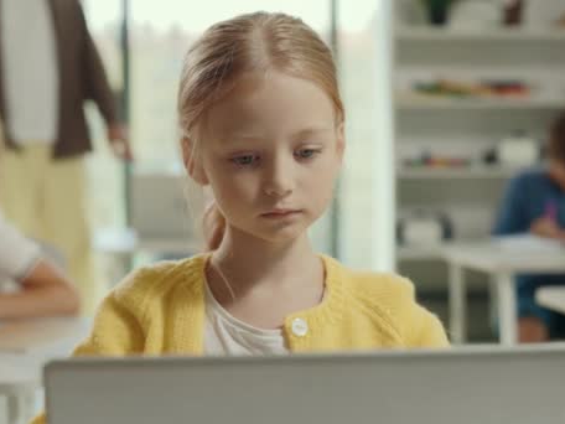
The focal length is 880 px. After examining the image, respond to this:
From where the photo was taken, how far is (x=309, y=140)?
2.69ft

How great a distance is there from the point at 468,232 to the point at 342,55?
135cm

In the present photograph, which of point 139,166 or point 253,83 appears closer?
point 253,83

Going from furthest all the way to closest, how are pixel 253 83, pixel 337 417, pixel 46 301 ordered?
pixel 46 301 > pixel 253 83 > pixel 337 417

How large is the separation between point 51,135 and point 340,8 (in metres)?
2.40

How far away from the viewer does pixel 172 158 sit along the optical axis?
18.1 feet

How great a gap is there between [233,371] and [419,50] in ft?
15.7

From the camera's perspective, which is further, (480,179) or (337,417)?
(480,179)

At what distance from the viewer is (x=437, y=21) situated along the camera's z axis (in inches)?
193

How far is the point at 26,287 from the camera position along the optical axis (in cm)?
185

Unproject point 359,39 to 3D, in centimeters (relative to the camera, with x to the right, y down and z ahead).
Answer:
(49, -109, 551)

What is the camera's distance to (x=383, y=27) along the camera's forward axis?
5159 mm

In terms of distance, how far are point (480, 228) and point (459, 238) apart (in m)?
0.15

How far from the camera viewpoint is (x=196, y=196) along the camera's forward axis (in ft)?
3.28

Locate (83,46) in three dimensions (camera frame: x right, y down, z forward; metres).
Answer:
(-0.86, -0.72, 3.80)

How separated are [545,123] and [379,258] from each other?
127 cm

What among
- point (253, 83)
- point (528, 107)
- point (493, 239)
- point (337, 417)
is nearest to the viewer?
point (337, 417)

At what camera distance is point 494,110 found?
520 cm

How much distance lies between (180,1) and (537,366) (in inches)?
196

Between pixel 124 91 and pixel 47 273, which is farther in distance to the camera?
pixel 124 91

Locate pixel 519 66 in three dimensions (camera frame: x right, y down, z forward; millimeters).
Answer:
(1406, -863, 5208)

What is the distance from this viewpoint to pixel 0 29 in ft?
12.1

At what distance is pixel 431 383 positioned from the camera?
1.82 feet
